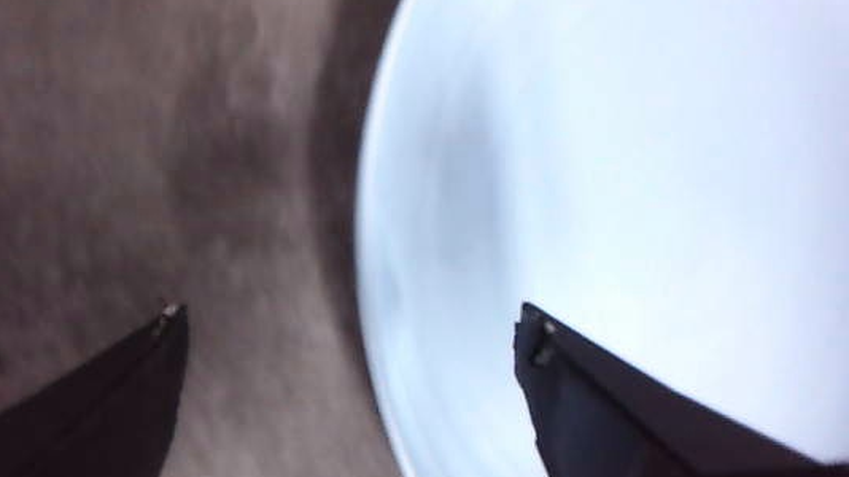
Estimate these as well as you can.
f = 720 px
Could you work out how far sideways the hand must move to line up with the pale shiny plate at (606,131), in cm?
Right: 5.8 cm.
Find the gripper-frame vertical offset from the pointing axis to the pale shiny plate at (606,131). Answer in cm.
Up: 2.3 cm.
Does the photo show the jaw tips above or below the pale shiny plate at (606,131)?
Below.
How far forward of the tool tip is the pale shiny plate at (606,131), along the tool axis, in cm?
5.8 cm.
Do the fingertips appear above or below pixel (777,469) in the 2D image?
Above.
